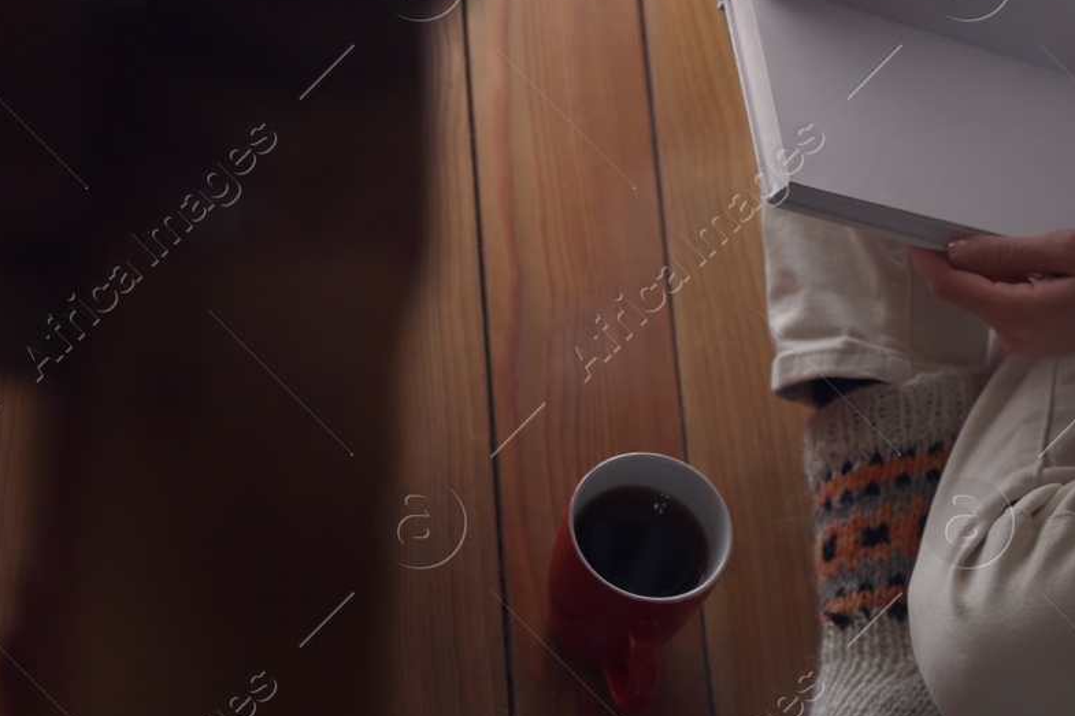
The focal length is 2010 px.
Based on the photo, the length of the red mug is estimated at 4 in.
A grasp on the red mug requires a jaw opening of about 3 in.
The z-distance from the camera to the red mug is 36 in.
